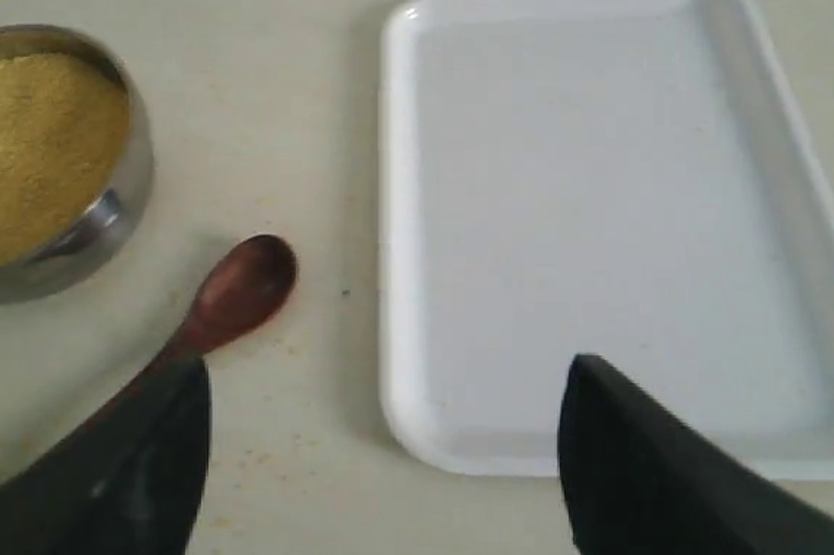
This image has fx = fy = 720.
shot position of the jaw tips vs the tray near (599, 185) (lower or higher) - Lower.
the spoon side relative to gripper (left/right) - Left.
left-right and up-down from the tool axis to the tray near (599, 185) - 10 cm right / 4 cm down.
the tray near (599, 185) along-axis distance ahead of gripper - 22 cm.
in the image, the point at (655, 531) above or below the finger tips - Below.
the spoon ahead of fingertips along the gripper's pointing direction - 19 cm.
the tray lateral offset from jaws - 10 cm right.
